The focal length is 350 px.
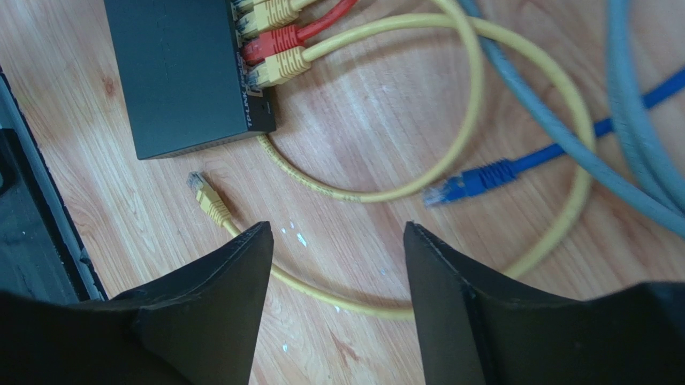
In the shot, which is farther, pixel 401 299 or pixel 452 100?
pixel 401 299

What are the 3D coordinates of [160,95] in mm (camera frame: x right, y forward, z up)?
(-110, 213, 59)

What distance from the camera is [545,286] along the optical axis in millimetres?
167

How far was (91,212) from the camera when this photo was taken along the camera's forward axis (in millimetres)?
299

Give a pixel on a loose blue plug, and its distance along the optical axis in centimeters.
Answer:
(474,178), 16.8 centimeters

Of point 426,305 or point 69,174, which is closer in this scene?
point 426,305

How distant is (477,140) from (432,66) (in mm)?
43

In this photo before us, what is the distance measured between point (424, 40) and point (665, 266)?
5.82 inches

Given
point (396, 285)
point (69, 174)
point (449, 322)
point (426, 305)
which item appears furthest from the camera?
point (69, 174)

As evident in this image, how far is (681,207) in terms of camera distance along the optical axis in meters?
0.137

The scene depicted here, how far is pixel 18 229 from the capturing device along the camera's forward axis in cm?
34.1

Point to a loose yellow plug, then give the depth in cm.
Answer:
(205, 192), 23.5 cm

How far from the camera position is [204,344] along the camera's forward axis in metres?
0.079

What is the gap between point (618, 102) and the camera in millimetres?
143

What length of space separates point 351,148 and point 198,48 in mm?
106

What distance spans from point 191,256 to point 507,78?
0.236m

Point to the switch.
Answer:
(176, 72)

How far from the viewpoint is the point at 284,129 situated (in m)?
0.212

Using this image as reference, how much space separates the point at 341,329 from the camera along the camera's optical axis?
0.215 metres

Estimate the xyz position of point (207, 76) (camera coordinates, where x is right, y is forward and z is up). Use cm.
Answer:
(-7.5, 19.8, 6.6)
